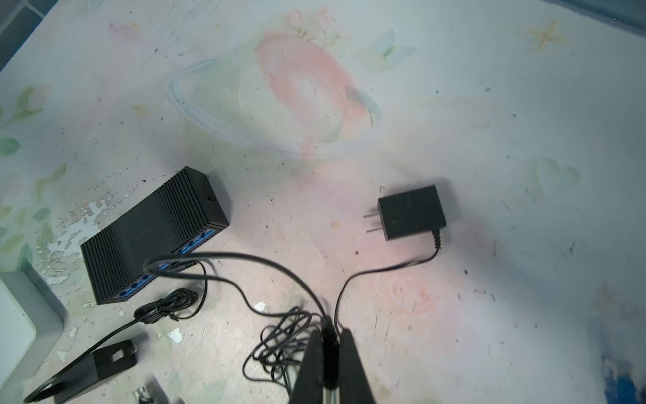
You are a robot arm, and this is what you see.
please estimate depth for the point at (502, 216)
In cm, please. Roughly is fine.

about 20cm

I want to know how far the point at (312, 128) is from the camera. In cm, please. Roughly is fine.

about 25cm

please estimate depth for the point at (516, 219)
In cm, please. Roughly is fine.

about 20cm

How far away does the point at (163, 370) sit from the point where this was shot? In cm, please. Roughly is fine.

about 23cm

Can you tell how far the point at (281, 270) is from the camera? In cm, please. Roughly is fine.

about 22cm

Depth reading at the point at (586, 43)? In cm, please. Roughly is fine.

about 22cm

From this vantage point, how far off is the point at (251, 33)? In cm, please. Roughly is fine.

about 29cm

